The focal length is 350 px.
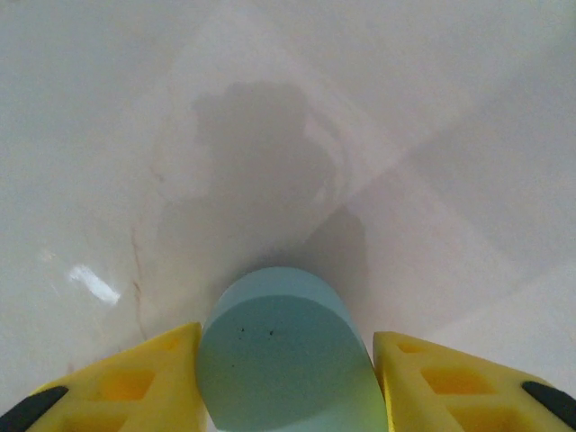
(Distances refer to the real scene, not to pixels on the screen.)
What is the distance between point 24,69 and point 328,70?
76 mm

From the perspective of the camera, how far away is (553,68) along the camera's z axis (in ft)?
0.331

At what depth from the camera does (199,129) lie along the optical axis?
0.095 m

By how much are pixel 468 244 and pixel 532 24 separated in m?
0.065

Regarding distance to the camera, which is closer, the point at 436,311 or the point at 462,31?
the point at 462,31

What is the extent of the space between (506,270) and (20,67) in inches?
5.93

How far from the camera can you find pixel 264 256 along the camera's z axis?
105 mm

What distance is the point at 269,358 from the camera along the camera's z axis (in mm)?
77

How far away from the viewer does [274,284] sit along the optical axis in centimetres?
8.5

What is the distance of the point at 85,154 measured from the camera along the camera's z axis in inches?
3.64

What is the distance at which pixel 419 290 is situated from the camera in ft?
0.372

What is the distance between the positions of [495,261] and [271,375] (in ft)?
0.269

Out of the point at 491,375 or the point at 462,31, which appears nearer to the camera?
the point at 491,375

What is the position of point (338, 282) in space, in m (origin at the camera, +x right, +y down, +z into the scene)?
(0.015, 0.021, 0.110)

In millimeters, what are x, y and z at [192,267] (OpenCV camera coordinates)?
(-28, 16, 104)

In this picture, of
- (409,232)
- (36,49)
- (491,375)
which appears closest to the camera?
(491,375)

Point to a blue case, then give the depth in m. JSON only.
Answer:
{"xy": [283, 351], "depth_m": 0.077}

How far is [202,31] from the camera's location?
8.9 centimetres
